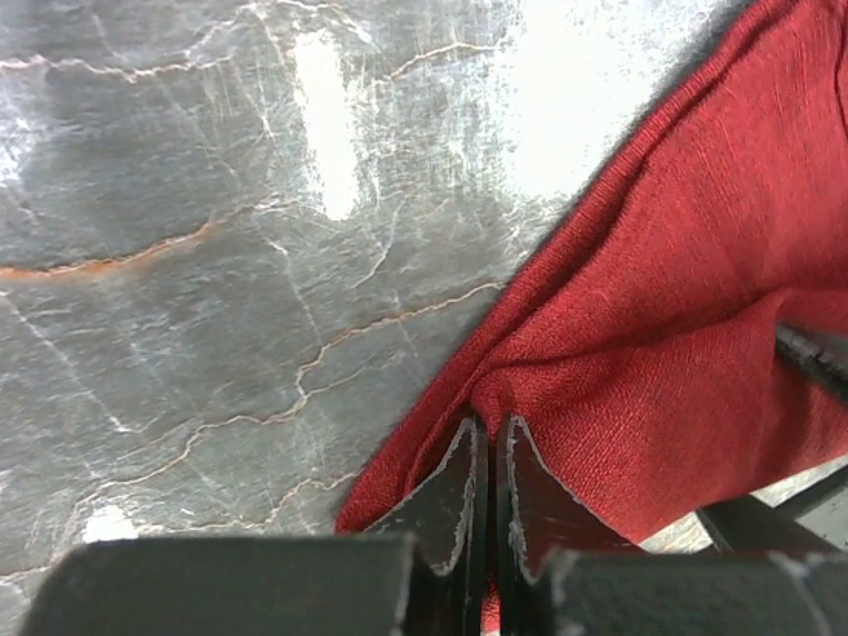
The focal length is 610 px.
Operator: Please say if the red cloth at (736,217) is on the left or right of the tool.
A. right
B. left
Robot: A. right
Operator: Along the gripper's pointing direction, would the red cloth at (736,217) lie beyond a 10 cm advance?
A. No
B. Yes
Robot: A. No
